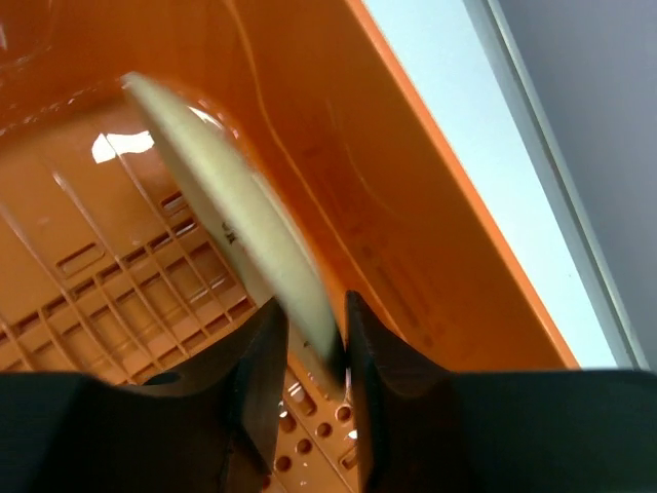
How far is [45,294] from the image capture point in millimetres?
210

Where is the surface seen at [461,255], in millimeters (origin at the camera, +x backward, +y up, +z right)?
(-137, -2, 44)

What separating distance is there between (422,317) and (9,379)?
0.177m

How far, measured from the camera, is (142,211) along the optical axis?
226 millimetres

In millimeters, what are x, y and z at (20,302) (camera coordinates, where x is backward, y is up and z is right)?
(-207, -27, -160)

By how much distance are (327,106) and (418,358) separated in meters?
0.104

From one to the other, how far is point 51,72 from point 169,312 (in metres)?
0.132

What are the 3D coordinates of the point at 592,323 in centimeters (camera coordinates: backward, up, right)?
(-34.0, -6.2, 22.2)

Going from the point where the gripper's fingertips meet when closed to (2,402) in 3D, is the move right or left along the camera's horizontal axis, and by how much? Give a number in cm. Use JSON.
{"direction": "left", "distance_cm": 2.1}

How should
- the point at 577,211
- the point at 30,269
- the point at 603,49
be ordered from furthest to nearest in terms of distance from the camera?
the point at 577,211
the point at 603,49
the point at 30,269

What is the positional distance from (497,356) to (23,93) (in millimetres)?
243

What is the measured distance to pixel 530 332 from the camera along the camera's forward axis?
130 millimetres

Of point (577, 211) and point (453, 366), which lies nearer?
point (453, 366)

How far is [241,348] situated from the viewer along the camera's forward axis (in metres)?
0.092

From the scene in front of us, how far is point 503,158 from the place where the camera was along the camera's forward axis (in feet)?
1.071

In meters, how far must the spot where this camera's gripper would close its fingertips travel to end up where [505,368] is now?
0.078

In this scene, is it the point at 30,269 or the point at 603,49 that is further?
the point at 603,49

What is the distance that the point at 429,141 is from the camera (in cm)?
11.7

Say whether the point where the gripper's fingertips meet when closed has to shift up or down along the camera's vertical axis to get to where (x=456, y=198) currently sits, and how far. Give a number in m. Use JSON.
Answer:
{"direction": "up", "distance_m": 0.035}

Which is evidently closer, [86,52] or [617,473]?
[617,473]

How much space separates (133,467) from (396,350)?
6.0 cm

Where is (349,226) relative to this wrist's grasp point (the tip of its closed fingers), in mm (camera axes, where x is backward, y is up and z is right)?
(-52, 31, 15)

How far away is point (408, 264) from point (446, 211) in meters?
0.048

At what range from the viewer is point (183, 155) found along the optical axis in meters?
0.098

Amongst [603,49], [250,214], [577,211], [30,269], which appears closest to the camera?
[250,214]

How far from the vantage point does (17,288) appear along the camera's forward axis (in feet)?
0.679

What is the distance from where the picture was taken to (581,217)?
14.18 inches
